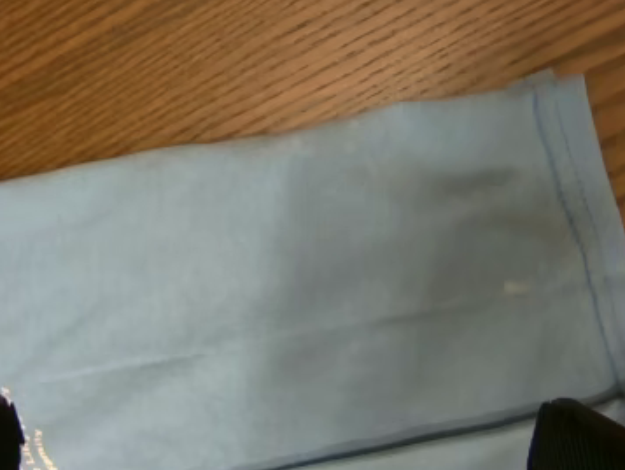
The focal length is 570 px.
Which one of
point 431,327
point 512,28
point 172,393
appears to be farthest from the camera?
point 172,393

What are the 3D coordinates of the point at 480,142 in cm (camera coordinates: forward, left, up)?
(20.1, -5.8, 3.2)

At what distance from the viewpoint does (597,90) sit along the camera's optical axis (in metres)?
0.192

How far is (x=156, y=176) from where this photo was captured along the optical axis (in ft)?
0.744

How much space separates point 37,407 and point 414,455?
0.169m

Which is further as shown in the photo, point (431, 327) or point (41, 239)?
point (41, 239)

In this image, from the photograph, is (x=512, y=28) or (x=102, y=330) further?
(x=102, y=330)

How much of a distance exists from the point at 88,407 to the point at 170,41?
0.163 m

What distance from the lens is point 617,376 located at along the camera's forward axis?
204mm

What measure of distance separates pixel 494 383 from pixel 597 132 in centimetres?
9.4

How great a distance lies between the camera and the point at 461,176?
20.4 cm

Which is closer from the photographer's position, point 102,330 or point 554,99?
point 554,99

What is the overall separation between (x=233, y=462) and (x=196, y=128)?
0.139m

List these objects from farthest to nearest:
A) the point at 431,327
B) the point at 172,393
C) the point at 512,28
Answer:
the point at 172,393
the point at 431,327
the point at 512,28

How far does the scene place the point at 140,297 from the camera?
23.7cm

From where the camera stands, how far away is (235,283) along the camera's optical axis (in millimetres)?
227

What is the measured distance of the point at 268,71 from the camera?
212 mm

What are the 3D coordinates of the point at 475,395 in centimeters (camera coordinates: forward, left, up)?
(21.5, -5.9, -5.9)

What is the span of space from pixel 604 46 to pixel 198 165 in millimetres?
148

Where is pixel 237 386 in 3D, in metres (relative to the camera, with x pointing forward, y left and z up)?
(0.234, 0.031, -0.062)

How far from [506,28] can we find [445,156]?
0.154 ft

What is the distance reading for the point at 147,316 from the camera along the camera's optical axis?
23.8cm

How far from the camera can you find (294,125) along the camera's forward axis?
213 millimetres
